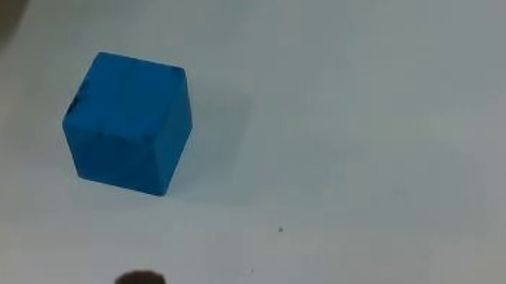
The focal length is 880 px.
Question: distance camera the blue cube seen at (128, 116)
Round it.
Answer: 43 centimetres.

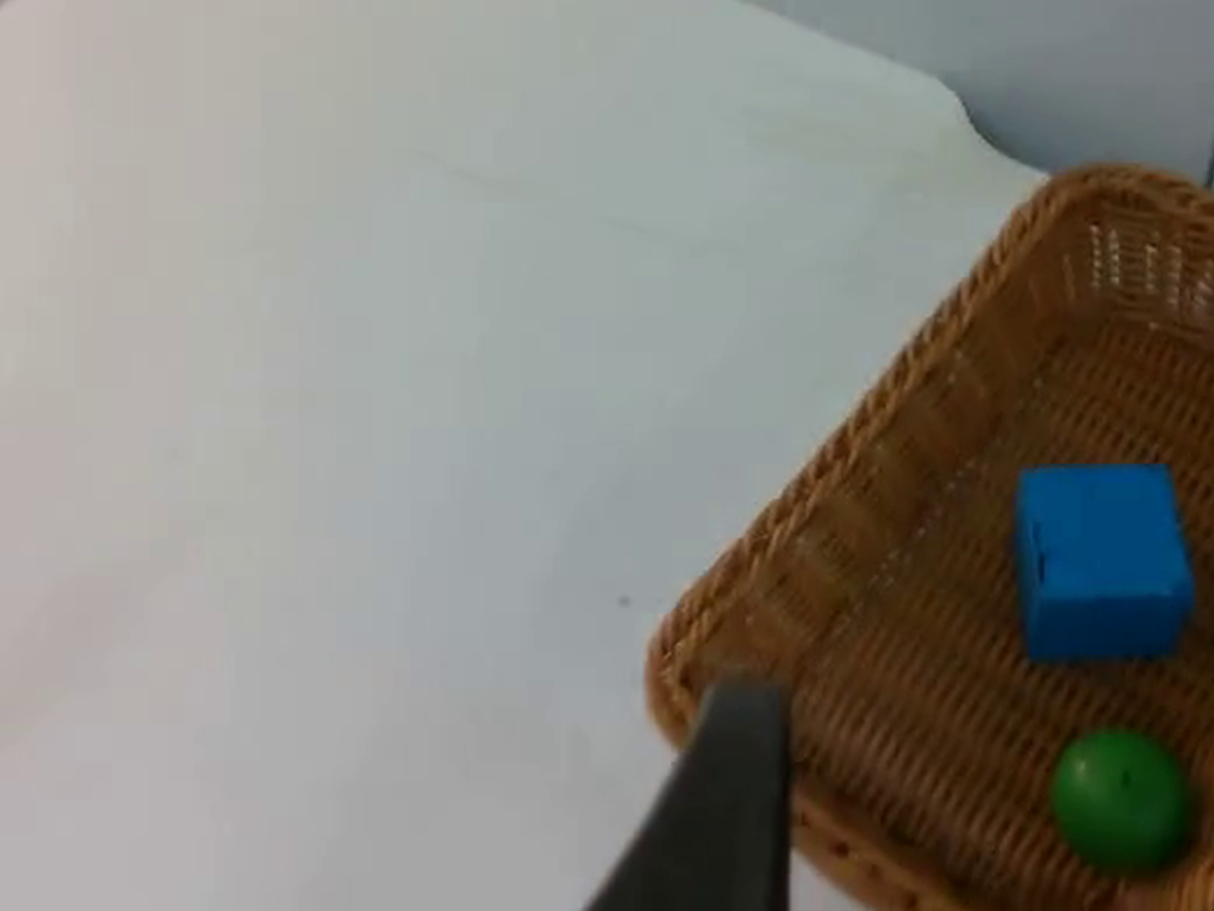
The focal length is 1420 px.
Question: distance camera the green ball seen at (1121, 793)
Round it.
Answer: 44 centimetres.

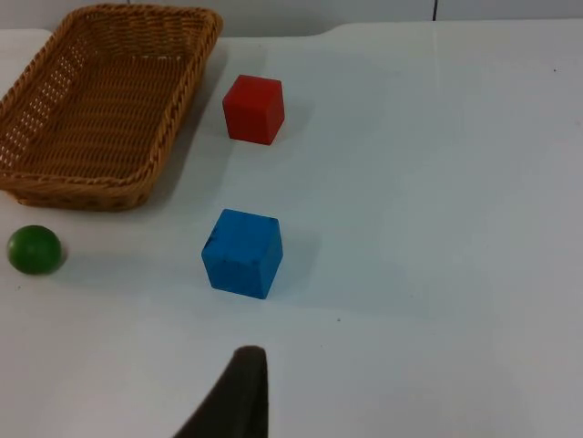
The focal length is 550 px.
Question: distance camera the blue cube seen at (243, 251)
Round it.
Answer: 43 centimetres.

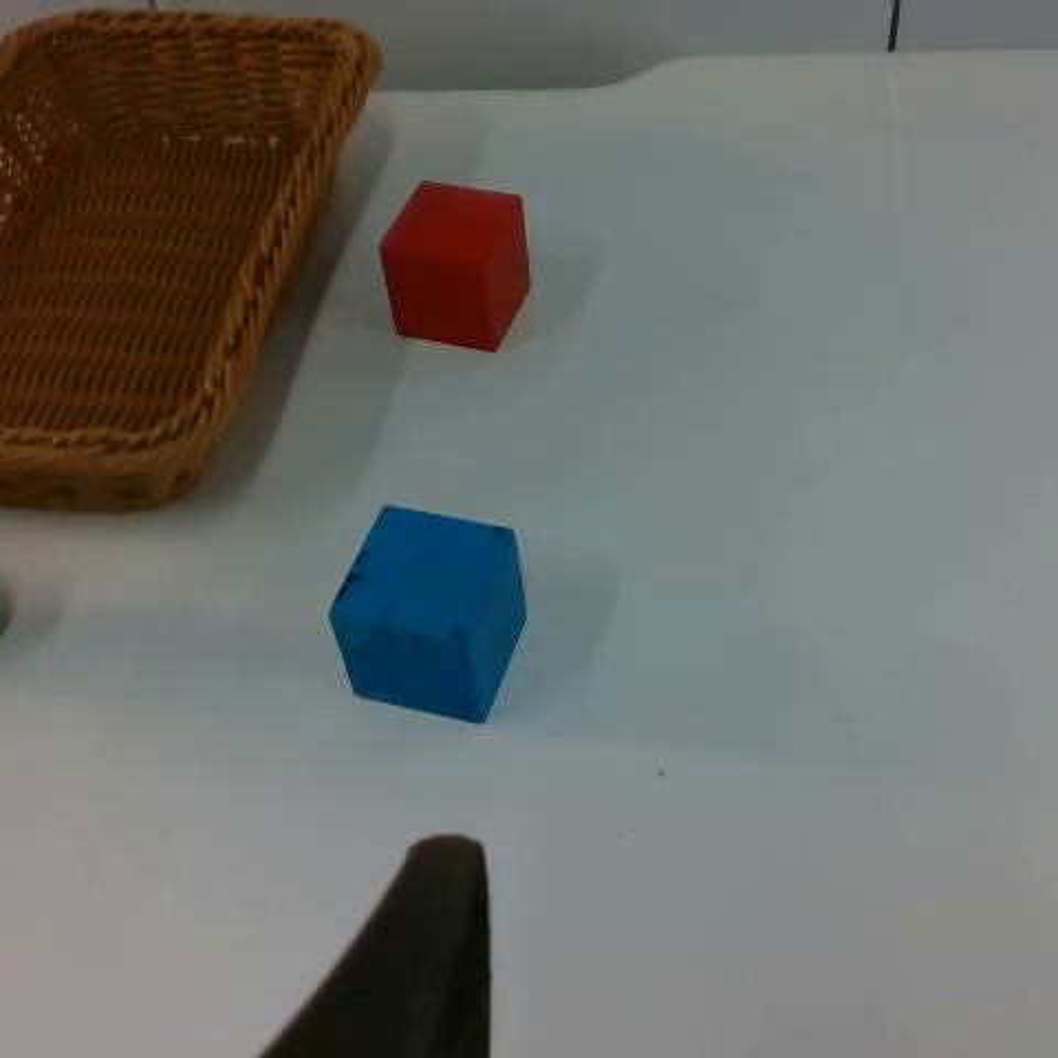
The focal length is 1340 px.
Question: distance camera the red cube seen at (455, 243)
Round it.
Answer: 56 centimetres.

